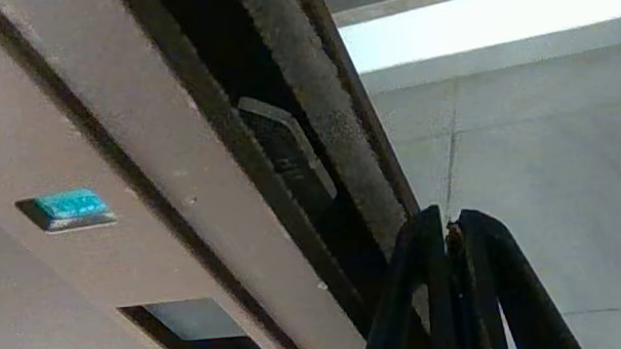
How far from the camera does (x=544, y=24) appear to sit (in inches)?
63.78

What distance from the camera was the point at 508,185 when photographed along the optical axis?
137.9cm

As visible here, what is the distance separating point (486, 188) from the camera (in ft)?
4.615

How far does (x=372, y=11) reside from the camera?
1.743m

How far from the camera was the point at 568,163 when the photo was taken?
134.0cm

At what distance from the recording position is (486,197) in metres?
1.383
